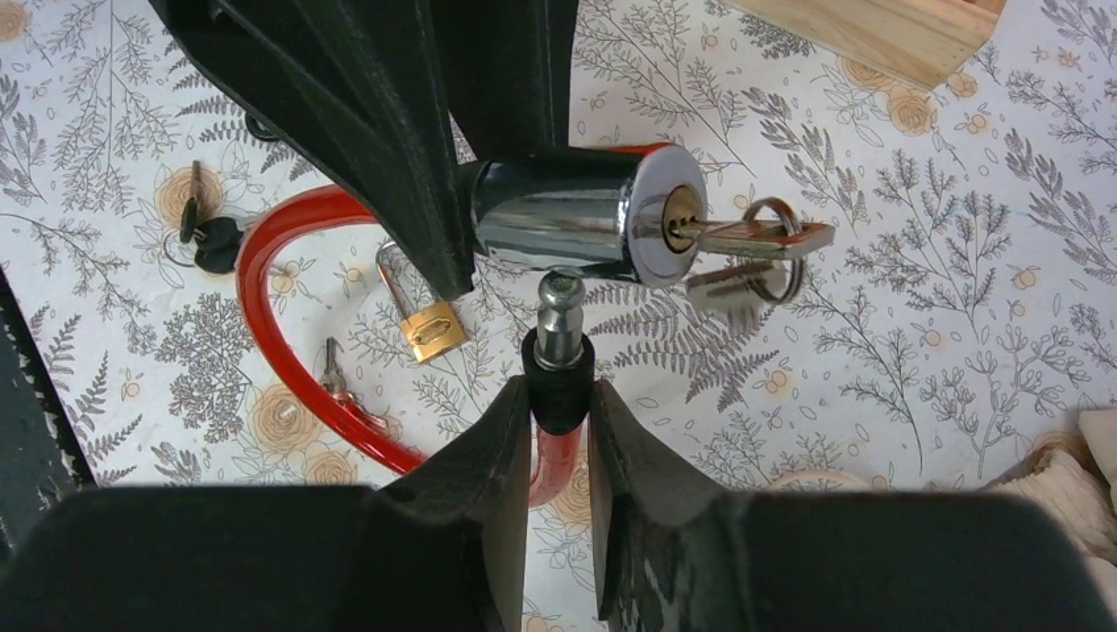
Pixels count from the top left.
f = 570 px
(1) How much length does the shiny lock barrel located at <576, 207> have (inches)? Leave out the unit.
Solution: 1.7
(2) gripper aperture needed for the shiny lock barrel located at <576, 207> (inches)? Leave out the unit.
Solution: 0.9
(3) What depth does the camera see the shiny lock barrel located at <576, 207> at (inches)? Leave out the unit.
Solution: 3.9
